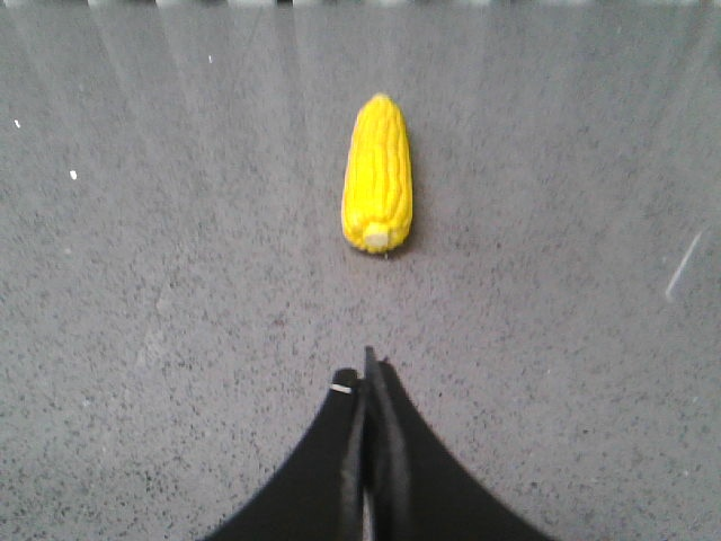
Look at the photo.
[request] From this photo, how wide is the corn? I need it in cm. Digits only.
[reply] 4.7
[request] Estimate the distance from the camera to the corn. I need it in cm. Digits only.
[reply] 37.2
